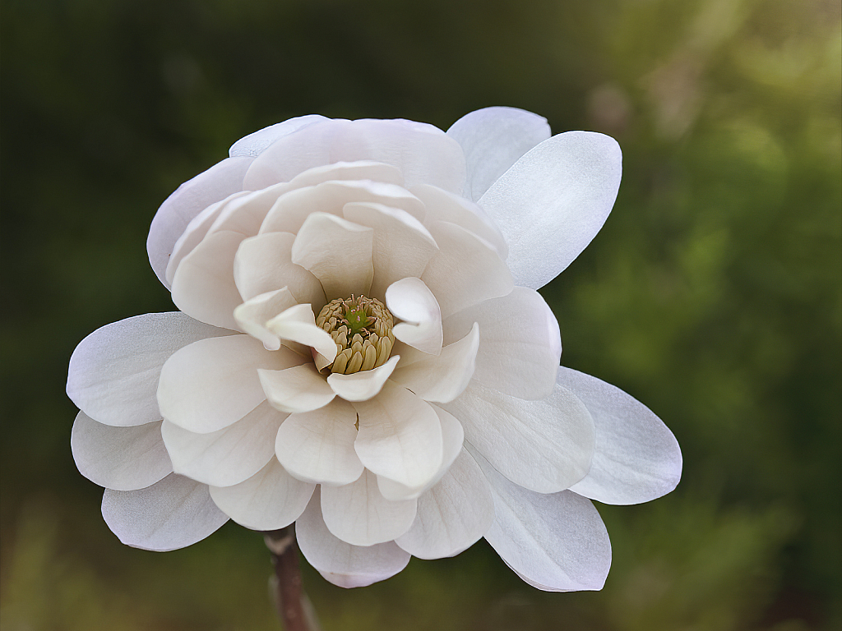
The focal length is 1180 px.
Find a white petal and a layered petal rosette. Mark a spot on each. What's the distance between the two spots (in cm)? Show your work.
White petal: at (364, 145), depth ~ 18.4 cm
Layered petal rosette: at (371, 356), depth ~ 20.3 cm
Offset across the image ~ 3.4 cm
Depth offset = 20.3 - 18.4 = 1.9 cm
Straight-line distance = sqrt(offset across the image**2 + depth offset**2) = sqrt(3.4**2 + 1.9**2) = 3.9 cm
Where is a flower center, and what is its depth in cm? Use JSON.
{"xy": [358, 332], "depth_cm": 20.5}
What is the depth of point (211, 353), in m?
0.19
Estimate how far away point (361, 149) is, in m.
0.18
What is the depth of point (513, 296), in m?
0.19
